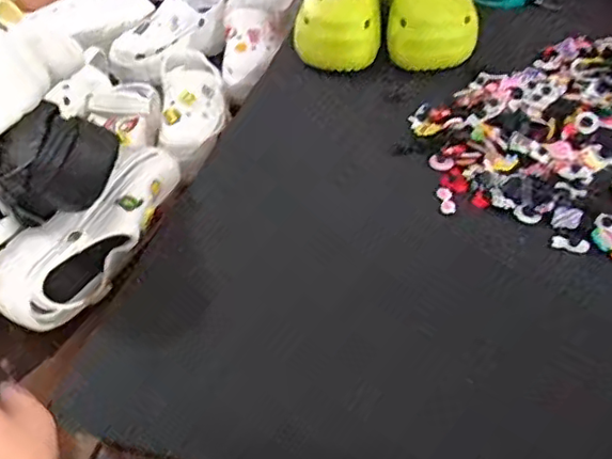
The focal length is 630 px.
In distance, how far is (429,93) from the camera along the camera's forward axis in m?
0.774

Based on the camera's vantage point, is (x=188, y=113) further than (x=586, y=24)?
No

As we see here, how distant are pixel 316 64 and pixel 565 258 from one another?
0.412 m

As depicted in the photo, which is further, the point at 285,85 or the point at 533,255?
the point at 285,85

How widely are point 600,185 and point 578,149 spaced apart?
5.7 cm

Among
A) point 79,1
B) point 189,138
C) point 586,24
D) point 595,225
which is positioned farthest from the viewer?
point 79,1

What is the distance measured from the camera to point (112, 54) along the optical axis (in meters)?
1.028

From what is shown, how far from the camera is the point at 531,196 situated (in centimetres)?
62.2

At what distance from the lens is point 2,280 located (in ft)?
2.068

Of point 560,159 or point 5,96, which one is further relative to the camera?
point 560,159

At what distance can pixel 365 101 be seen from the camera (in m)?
0.804

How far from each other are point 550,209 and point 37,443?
0.490 meters

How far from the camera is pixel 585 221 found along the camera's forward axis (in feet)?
1.967

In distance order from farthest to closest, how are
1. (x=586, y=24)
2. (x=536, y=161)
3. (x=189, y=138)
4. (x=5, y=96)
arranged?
(x=586, y=24) → (x=189, y=138) → (x=536, y=161) → (x=5, y=96)

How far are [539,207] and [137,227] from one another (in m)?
0.408

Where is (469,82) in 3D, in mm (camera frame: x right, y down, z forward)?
(202, -182, 791)

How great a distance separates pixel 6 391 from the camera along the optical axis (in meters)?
0.471

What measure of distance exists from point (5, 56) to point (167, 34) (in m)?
0.555

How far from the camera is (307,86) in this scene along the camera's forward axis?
0.857 m

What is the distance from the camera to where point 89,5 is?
41.11 inches

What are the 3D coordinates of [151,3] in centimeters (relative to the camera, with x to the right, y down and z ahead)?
(-26.7, -38.9, 107.2)

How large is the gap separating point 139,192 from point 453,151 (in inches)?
13.65

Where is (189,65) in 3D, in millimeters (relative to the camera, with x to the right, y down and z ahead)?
(-172, -242, 921)
